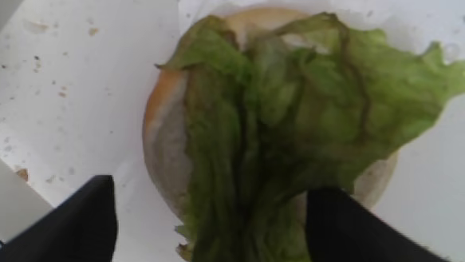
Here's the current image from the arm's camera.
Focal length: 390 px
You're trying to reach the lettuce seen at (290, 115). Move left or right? Right.
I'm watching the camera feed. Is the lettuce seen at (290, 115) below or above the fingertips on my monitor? Above.
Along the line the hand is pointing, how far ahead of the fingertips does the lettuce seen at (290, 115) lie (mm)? 5 mm.
